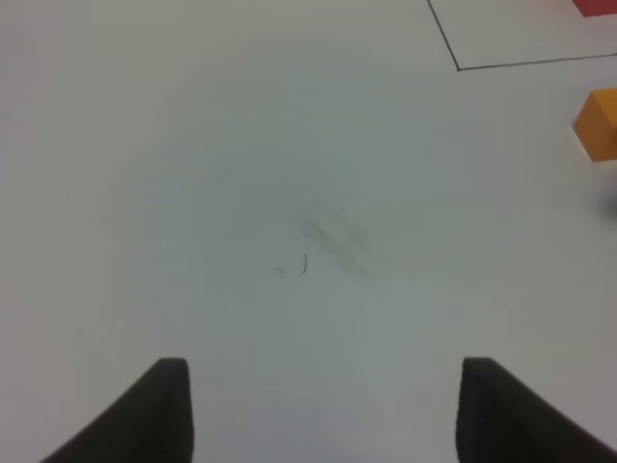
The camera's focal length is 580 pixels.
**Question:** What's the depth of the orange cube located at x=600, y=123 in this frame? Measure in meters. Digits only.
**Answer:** 0.412

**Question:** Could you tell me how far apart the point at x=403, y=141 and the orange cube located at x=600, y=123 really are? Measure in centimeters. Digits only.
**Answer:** 13.5

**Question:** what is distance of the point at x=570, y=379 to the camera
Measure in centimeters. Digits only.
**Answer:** 33.7

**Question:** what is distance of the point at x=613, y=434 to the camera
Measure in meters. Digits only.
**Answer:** 0.320

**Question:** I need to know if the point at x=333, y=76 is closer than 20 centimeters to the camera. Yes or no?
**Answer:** no

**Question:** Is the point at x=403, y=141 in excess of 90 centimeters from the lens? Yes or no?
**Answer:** no

